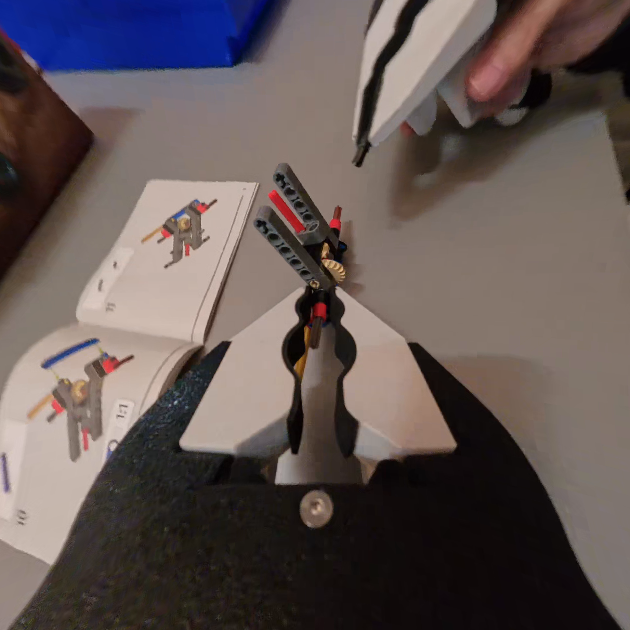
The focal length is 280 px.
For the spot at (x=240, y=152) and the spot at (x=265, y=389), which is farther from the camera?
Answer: spot at (x=240, y=152)
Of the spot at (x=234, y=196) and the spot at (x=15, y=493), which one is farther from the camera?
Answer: spot at (x=234, y=196)
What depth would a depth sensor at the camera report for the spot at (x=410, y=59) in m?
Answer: 0.114
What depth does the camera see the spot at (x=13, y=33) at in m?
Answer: 0.315
